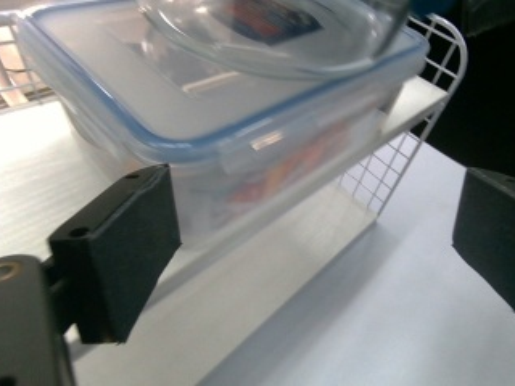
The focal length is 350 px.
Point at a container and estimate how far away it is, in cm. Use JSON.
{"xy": [274, 37], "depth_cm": 18.1}
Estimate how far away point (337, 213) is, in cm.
44.9
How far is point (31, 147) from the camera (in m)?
0.188
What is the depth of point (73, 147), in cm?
19.3
